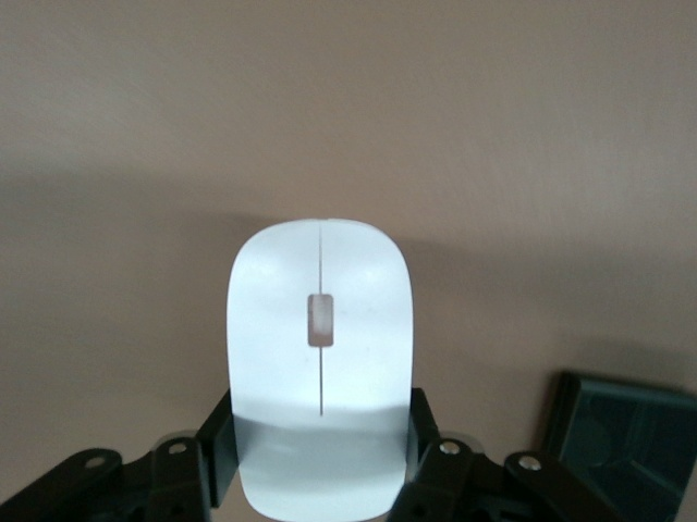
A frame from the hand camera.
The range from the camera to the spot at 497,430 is 8.5 in.
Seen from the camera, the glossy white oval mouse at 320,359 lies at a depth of 5.1 in.
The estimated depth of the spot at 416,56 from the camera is 7.2 in.
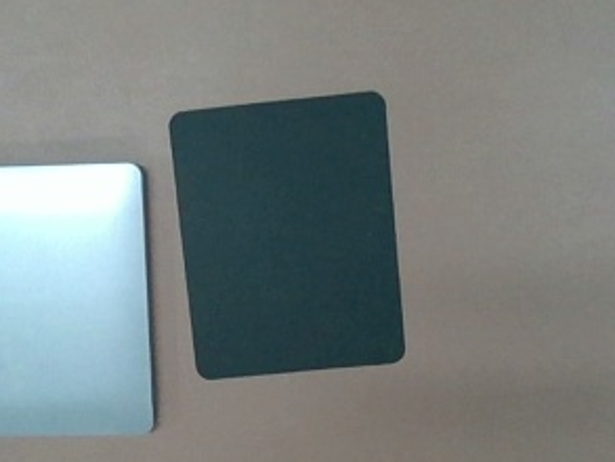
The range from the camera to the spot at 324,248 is 24.8 in.
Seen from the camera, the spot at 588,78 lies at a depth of 24.7 in.
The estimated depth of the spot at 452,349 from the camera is 25.1 in.
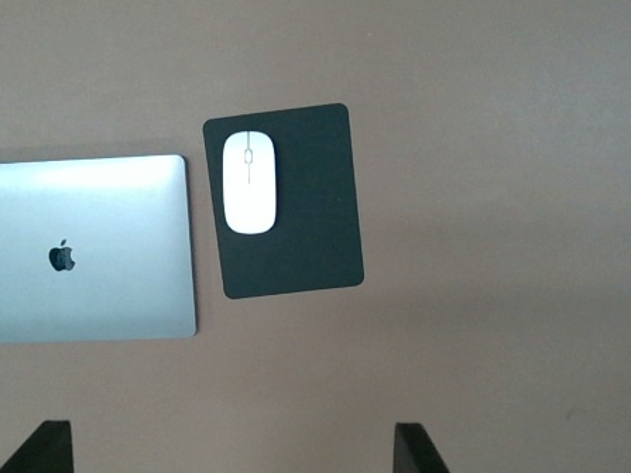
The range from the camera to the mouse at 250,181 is 24.1 in.
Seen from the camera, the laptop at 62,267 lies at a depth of 24.1 in.
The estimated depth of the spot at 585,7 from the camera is 24.5 in.
